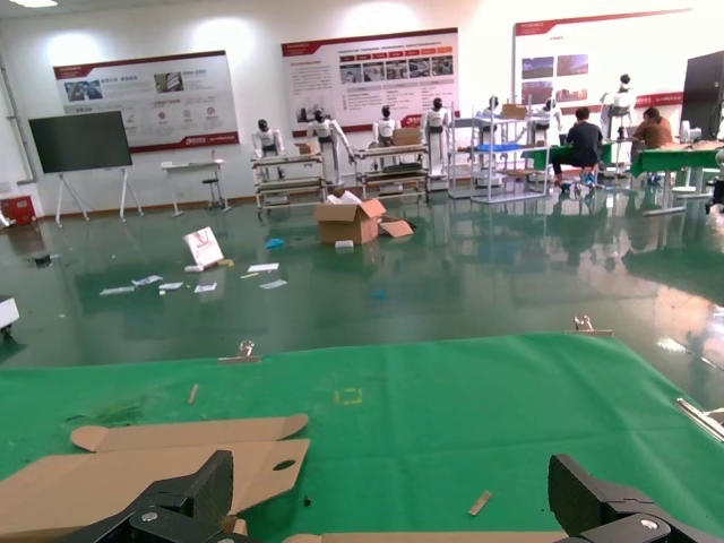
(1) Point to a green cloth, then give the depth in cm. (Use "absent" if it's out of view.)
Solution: (x=453, y=419), 56.5 cm
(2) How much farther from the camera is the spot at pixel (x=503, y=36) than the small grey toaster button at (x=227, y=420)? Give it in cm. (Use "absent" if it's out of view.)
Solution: absent
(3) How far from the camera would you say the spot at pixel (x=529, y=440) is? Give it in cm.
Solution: 51.4
